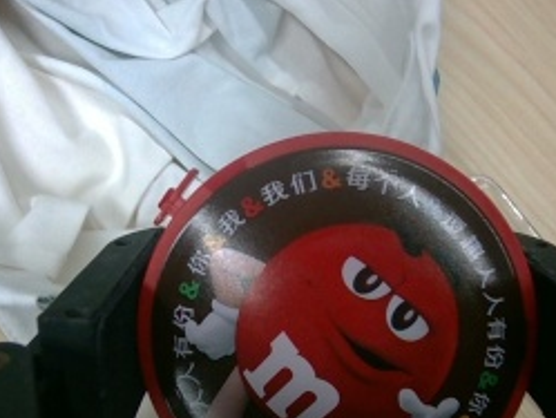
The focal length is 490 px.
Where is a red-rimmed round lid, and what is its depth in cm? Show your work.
Pixel: (338, 318)
Edge pixels: (141, 312), (532, 312)
Size in pixels = 532 − 141 = 391 px
Actual size ≈ 5.6 cm
Distance from the camera = focal length × actual size / size in pixels = 490 × 5.6 / 391 = 7.0 cm
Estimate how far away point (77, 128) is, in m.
0.272
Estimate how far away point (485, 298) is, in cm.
6.8
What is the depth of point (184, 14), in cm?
27.0
